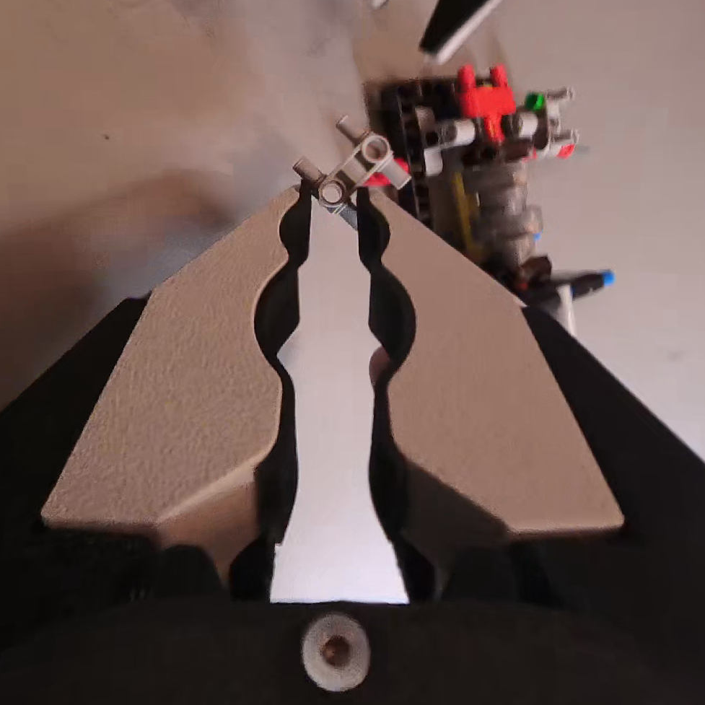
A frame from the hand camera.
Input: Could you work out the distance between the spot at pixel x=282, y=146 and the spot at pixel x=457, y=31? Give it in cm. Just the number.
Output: 5.9
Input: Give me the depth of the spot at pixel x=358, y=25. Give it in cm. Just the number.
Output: 17.6
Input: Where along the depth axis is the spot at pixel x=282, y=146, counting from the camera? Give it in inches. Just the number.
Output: 6.5
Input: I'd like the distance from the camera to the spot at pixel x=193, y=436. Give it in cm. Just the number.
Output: 7.6
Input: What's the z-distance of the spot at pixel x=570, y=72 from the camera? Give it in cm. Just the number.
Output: 24.2
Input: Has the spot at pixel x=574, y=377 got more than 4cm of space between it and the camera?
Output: Yes
